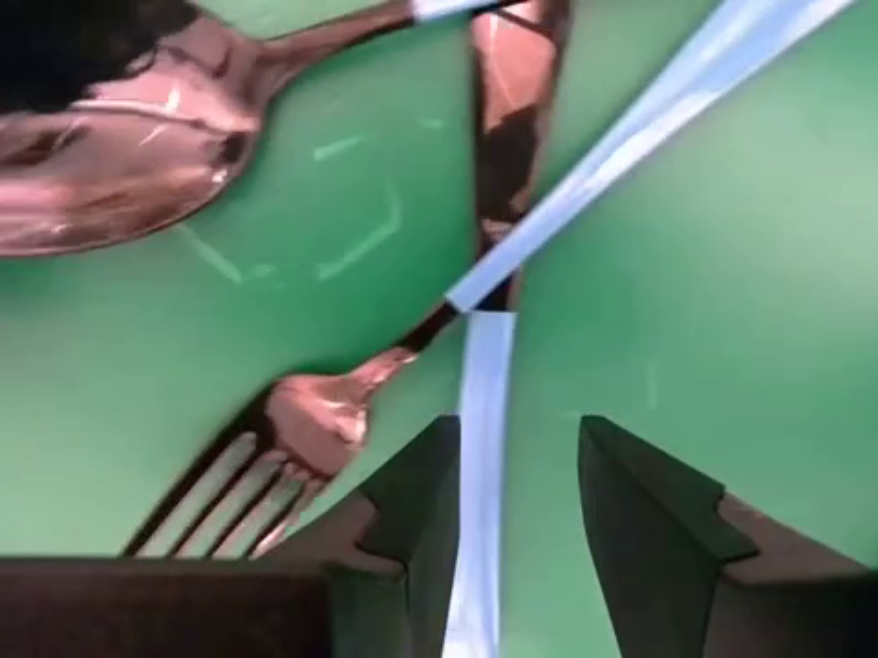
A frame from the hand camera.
The fingertips would draw even with the blue fork handle at pixel (480, 459) after a forward move of 0.019 m.
The left/right displacement of the blue fork handle at pixel (480, 459) relative to the tool tip is 0.007 m to the left.
For the jaws to point directly at the blue fork handle at pixel (480, 459), the camera frame direction is down.
